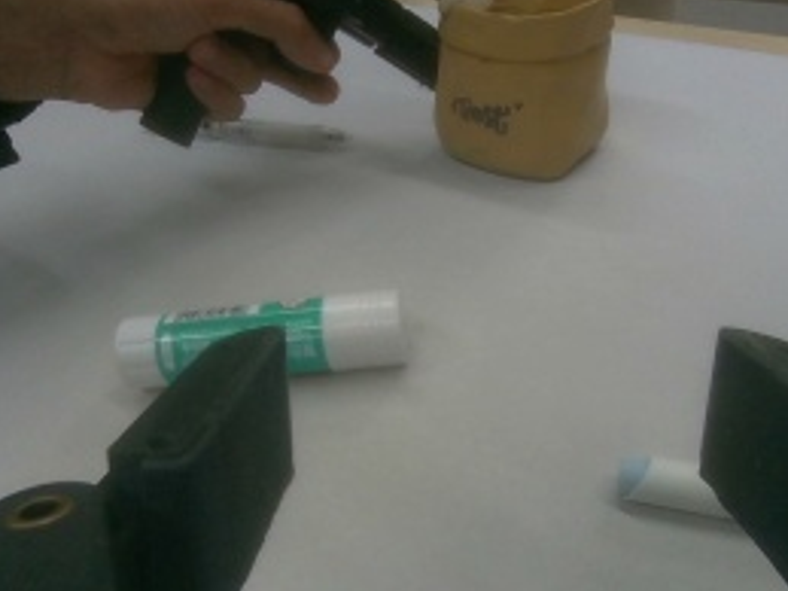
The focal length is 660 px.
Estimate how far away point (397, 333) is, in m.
0.219
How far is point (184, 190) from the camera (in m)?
0.348
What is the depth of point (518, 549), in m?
0.174
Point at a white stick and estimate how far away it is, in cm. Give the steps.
Location: (658, 485)
Endpoints: (672, 511), (682, 460)
Span in the image = √((682 − 672)² + (511 − 460)²) = 52 px
Actual span ≈ 1.4 cm
Depth = focal length × actual span ÷ span in the image = 660 × 1.4 ÷ 52 = 17.8 cm
